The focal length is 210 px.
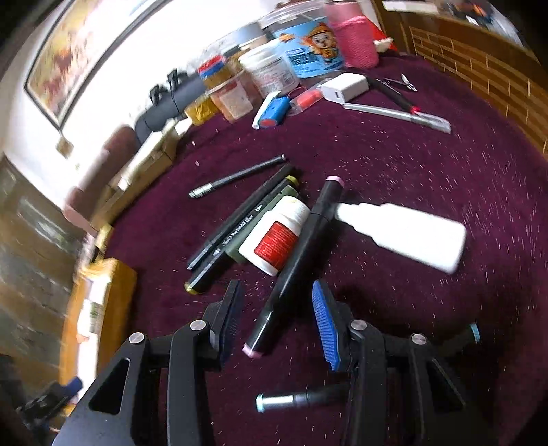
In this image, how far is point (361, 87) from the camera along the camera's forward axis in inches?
9.25

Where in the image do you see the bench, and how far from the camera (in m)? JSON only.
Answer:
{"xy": [394, 165], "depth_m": 0.166}

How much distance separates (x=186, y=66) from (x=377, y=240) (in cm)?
178.3

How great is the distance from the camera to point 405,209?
0.116m

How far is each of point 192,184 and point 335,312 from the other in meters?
0.291

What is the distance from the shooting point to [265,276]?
16.9 cm

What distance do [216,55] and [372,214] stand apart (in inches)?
14.78

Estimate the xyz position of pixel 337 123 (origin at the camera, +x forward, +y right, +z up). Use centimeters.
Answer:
(23.1, 7.7, 13.6)

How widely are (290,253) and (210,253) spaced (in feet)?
0.274

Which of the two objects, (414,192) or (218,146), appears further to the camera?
(218,146)

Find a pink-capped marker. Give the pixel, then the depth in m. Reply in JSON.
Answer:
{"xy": [295, 264], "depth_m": 0.142}

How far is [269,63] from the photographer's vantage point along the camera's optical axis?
0.286 m

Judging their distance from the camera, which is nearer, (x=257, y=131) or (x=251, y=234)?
(x=251, y=234)

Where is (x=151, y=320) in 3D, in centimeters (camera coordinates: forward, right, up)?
(20.1, -14.6, -10.3)

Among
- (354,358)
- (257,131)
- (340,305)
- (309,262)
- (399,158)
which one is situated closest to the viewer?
(354,358)

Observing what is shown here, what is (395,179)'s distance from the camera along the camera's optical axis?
15.9 centimetres

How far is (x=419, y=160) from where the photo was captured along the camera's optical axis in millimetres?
156

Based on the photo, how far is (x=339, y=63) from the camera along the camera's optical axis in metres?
0.261

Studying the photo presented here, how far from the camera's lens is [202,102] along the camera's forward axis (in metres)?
0.436
